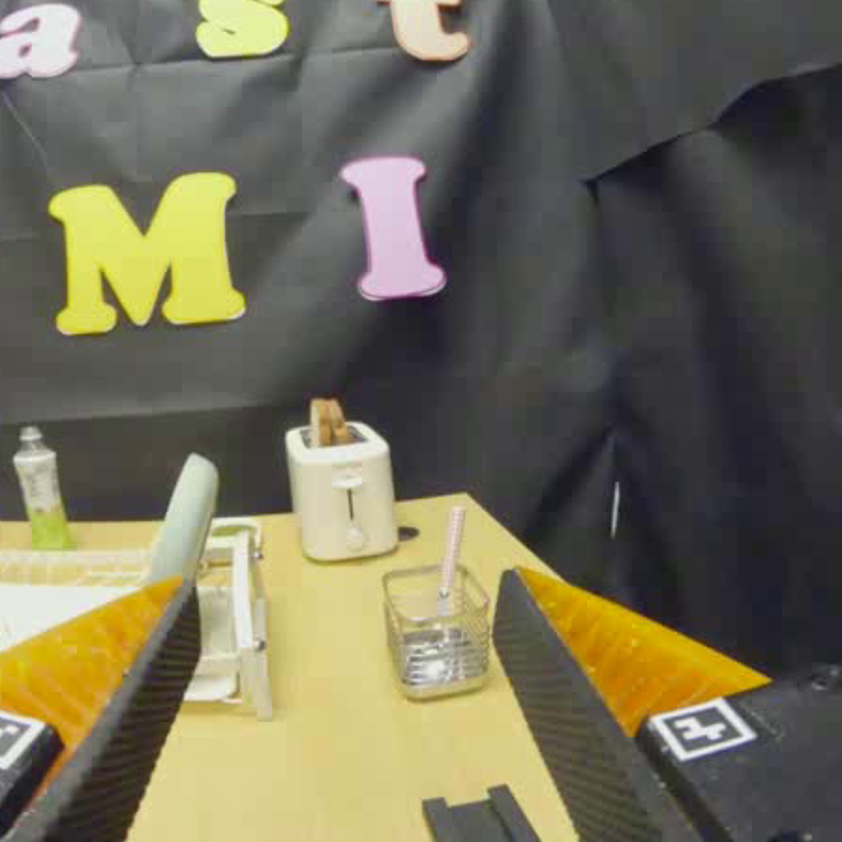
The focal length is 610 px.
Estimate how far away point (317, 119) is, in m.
1.117
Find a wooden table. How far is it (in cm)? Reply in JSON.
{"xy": [293, 762], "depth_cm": 32.0}
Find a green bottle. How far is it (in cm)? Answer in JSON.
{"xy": [42, 490], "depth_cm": 77.6}
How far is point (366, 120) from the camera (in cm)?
113.2
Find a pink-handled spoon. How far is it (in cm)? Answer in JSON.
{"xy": [451, 552], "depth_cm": 48.7}
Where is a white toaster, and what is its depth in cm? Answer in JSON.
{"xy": [342, 490], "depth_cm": 75.1}
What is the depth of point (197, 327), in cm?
108.4
